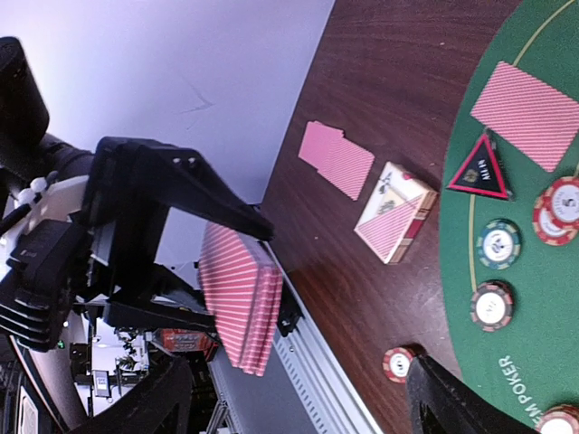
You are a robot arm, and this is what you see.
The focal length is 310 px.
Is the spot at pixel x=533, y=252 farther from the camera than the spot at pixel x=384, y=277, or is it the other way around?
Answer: the spot at pixel x=384, y=277
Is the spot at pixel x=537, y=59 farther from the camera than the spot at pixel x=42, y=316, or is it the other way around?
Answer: the spot at pixel x=537, y=59
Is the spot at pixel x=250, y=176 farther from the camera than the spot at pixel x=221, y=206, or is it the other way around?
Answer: the spot at pixel x=250, y=176
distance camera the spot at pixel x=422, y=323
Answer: 11 inches
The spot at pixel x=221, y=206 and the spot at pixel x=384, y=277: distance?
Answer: 10 inches
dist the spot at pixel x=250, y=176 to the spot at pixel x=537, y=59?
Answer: 23 inches
